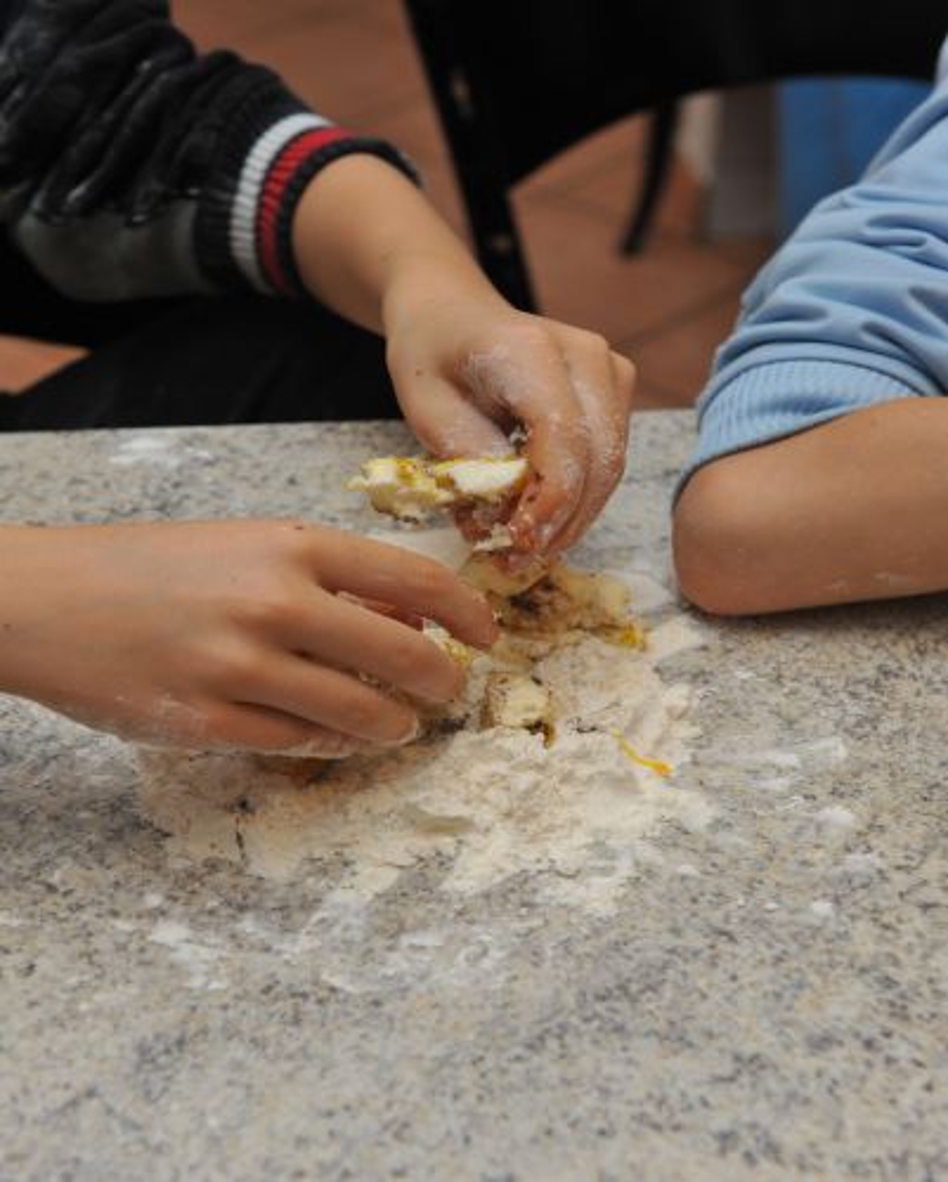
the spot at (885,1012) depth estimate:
63 centimeters
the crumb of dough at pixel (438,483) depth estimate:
75 centimeters
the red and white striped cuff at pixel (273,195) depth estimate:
94 centimeters
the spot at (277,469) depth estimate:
85 centimeters
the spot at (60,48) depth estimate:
94 centimeters
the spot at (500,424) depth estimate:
77 centimeters
